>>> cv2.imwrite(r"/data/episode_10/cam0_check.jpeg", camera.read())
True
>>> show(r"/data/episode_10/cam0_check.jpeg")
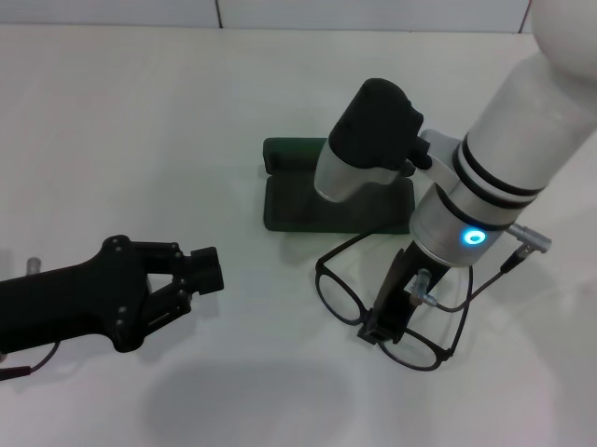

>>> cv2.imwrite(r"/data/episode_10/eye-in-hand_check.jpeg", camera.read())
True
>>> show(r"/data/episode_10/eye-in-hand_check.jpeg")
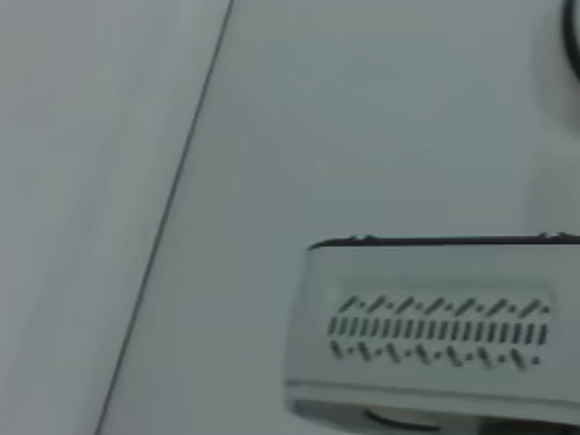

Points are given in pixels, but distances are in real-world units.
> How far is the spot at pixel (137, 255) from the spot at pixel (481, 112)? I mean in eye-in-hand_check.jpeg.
283 mm.
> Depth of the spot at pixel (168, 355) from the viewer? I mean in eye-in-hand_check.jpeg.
978 mm.
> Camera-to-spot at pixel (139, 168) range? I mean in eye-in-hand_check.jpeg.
936 mm.
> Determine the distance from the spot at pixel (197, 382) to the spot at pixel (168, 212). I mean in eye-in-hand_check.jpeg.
135 mm.
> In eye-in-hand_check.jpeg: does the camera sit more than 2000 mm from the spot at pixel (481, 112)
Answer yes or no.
No.
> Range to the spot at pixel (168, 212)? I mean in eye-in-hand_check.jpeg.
987 mm.
